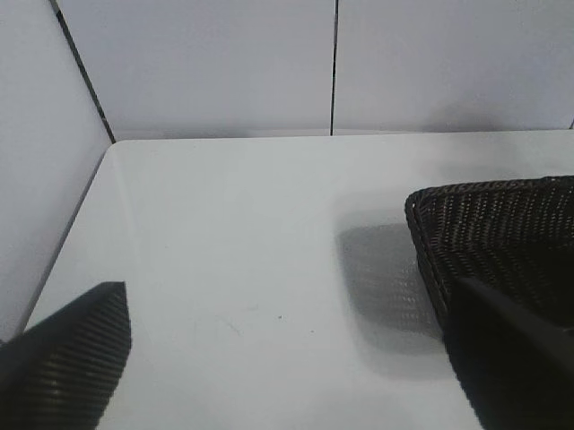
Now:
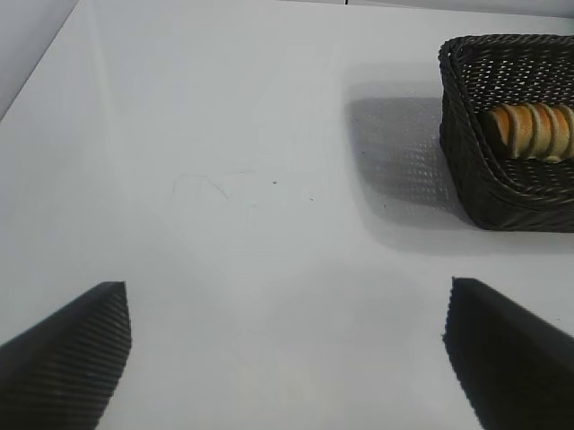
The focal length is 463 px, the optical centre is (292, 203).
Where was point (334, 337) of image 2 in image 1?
out of view
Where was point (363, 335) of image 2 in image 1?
out of view
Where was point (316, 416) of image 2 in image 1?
out of view
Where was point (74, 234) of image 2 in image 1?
hidden
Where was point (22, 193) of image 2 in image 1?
hidden
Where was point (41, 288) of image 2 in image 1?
hidden
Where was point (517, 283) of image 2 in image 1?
hidden
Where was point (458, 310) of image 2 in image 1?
on the gripper
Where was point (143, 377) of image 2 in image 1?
out of view
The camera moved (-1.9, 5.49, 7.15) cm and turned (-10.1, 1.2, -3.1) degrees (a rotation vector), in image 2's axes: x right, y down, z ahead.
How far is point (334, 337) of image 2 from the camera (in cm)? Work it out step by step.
Match in image 1: out of view, so can't triangulate
Estimated depth ≈ 39.0 cm
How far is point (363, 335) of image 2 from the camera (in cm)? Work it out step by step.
Match in image 1: out of view, so can't triangulate
Estimated depth ≈ 39.3 cm
